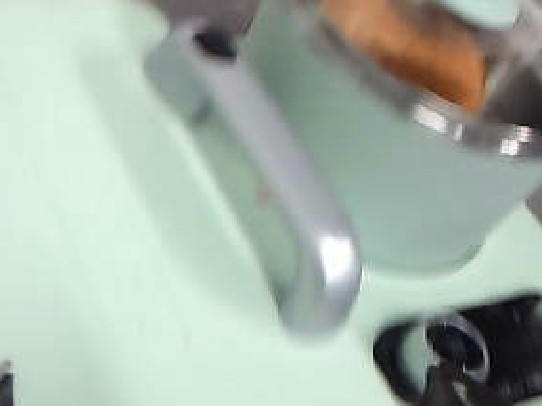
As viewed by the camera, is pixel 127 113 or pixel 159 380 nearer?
pixel 159 380

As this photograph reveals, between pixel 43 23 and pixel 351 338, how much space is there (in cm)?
19.0

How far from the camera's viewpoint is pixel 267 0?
375 millimetres

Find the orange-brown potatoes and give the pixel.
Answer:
(399, 43)

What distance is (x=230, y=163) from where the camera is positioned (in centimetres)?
33.0

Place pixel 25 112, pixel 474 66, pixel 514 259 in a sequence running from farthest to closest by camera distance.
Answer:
1. pixel 514 259
2. pixel 474 66
3. pixel 25 112

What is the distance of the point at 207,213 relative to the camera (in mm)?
333

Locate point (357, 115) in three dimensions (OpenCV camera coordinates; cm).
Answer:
(3.4, -3.4, 34.3)

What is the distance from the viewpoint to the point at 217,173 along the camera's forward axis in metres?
0.338

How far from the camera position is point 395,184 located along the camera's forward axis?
1.163 feet

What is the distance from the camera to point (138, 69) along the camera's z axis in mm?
379

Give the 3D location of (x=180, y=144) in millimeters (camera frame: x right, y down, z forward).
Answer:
(-37, -24, 353)

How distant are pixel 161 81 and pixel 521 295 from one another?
20.2cm

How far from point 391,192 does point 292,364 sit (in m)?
0.094

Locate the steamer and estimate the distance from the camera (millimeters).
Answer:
(420, 173), 348 millimeters

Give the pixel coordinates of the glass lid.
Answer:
[512,62]

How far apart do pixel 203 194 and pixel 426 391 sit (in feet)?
0.381

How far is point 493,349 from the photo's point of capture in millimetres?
394

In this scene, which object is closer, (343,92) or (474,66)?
(343,92)

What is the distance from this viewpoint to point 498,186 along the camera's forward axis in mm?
362
